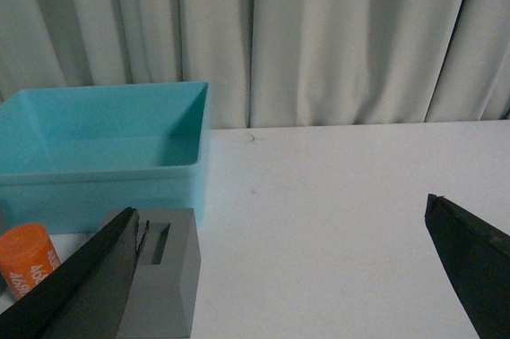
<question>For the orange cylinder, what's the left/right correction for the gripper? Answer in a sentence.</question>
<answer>Lining my fingers up with the orange cylinder takes a sideways move of 20.2 cm to the left.</answer>
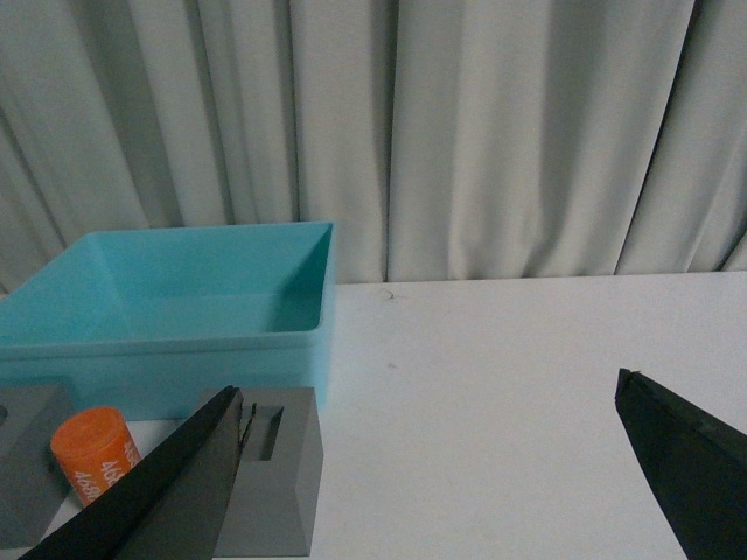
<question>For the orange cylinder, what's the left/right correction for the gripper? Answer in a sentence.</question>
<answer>Lining my fingers up with the orange cylinder takes a sideways move of 20.2 cm to the left.</answer>
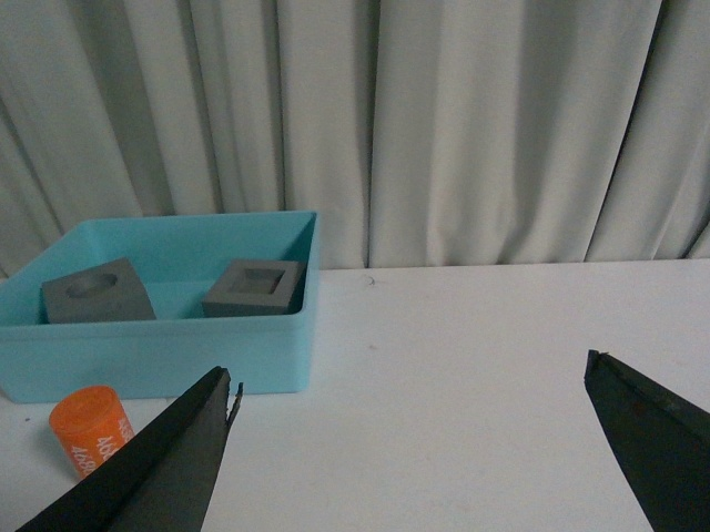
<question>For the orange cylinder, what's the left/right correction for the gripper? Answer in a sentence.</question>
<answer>Lining my fingers up with the orange cylinder takes a sideways move of 20.3 cm to the left.</answer>
